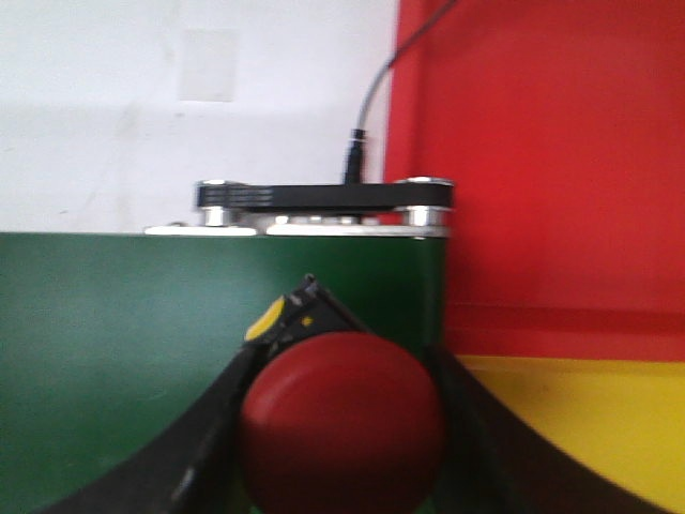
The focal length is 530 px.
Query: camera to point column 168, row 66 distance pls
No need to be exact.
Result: 30cm.
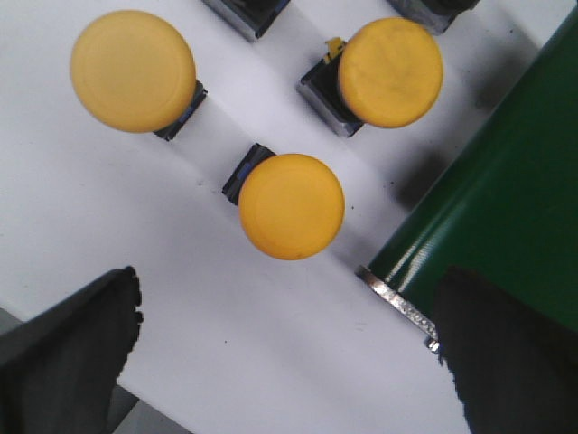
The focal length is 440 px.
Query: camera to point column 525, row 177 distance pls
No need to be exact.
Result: 18cm.
